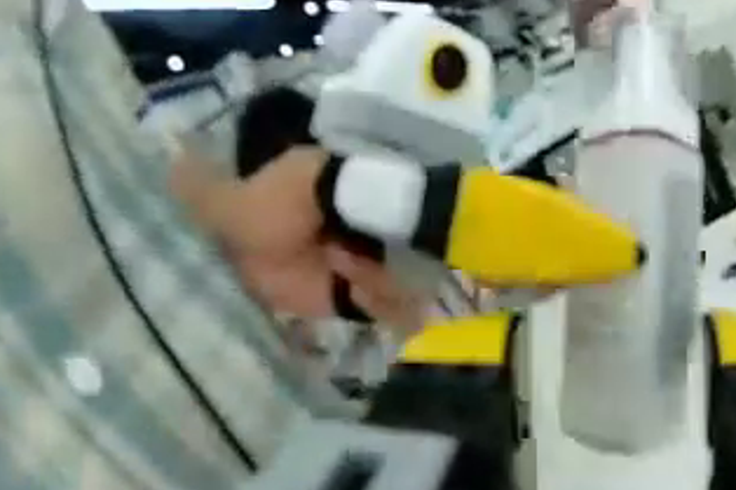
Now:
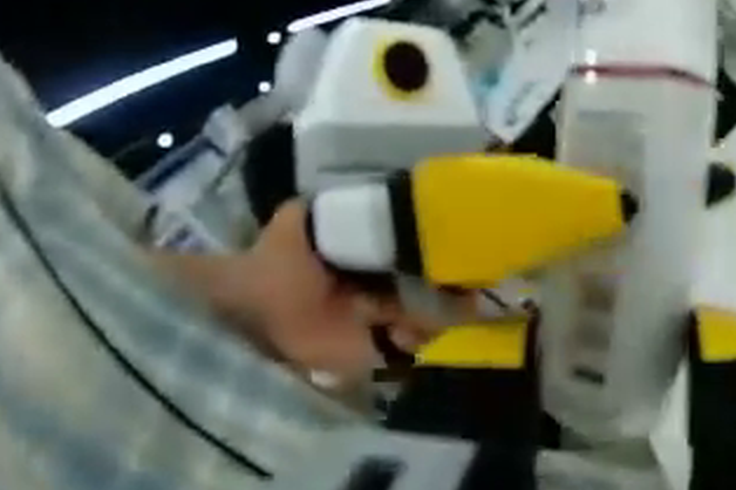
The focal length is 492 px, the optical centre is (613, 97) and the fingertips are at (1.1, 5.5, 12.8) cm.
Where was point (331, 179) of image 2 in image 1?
[357, 145]
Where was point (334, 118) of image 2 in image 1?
[374, 92]
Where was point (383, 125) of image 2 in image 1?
[416, 113]
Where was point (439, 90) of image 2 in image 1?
[471, 100]
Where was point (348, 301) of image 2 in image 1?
[323, 248]
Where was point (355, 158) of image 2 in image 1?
[384, 133]
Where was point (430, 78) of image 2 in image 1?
[465, 88]
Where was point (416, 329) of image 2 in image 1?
[377, 293]
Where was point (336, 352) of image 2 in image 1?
[294, 288]
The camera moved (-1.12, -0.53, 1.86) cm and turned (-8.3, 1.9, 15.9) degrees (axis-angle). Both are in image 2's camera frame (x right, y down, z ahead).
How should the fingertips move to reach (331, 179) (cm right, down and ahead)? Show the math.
Match in image 1: (357, 145)
Lens distortion: too large to triangulate
Estimated depth ≈ 15.9 cm
Right of the camera ≈ -10.4 cm
Down from the camera ≈ 3.0 cm
From the fingertips = (right, down, depth) − fingertips = (-10.4, 3.0, 15.9) − (1.1, 5.5, 12.8) = (-11.5, -2.5, 3.1) cm
Between the fingers? no
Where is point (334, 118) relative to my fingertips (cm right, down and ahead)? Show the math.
Match in image 1: (374, 92)
Lens distortion: too large to triangulate
Estimated depth ≈ 16.0 cm
Right of the camera ≈ -10.3 cm
Down from the camera ≈ 0.8 cm
From the fingertips = (right, down, depth) − fingertips = (-10.3, 0.8, 16.0) − (1.1, 5.5, 12.8) = (-11.4, -4.7, 3.2) cm
Between the fingers? no
